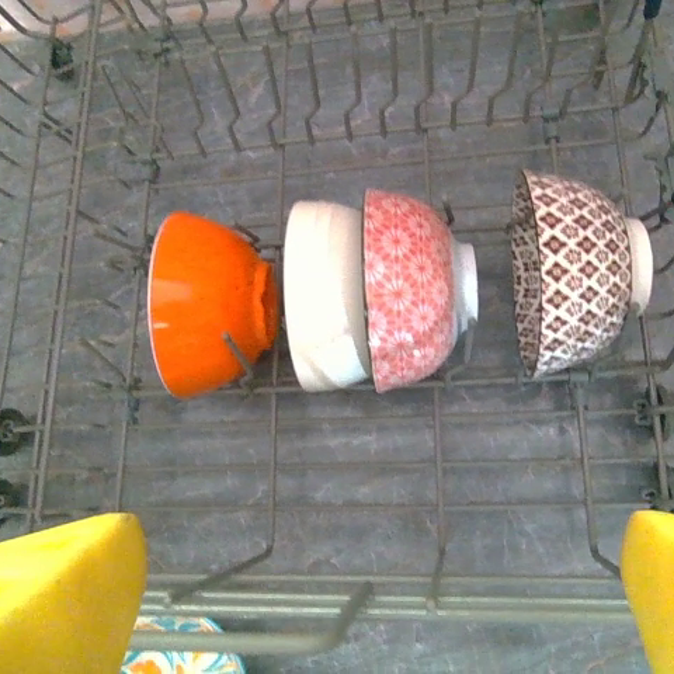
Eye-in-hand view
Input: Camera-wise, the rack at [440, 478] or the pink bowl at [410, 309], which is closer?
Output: The pink bowl.
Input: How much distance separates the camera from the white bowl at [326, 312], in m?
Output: Roughly 0.280 metres.
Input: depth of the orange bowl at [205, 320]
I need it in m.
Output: Roughly 0.304 metres.
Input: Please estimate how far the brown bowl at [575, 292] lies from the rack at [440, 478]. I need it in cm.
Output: Roughly 16.8 centimetres.
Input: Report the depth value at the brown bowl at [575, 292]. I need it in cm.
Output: Roughly 25.8 centimetres.
